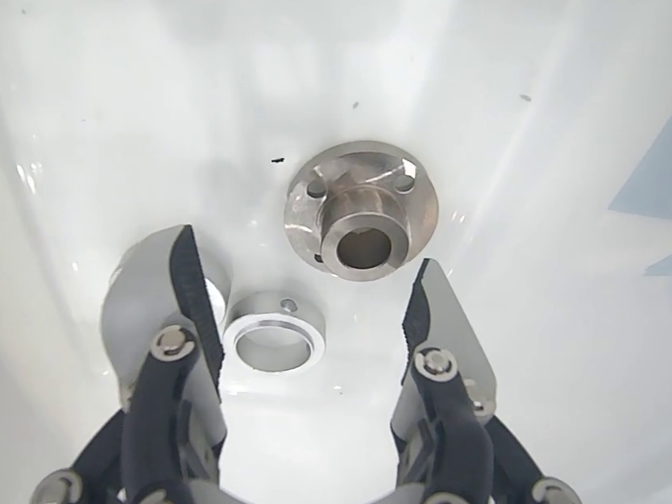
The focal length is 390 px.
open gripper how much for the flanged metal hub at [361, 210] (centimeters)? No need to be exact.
6 centimeters.
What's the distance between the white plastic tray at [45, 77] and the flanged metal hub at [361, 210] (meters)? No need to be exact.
0.11 meters.
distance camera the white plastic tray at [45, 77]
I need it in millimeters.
116 millimeters.
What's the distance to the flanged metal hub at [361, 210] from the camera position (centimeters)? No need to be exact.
12 centimeters.
